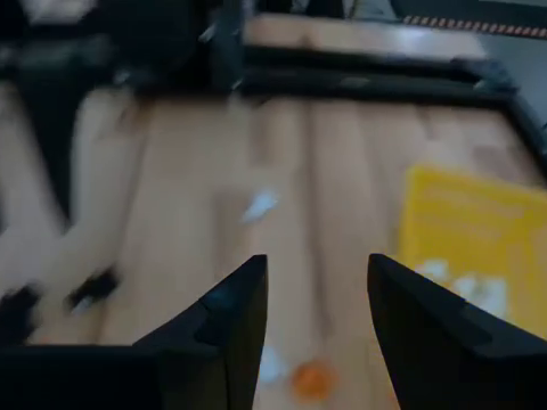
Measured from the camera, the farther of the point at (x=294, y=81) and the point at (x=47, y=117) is the point at (x=294, y=81).
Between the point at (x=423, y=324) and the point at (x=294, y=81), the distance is 356 millimetres.
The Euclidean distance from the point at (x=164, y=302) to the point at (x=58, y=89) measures 147 millimetres.
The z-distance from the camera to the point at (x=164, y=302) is 249 millimetres.
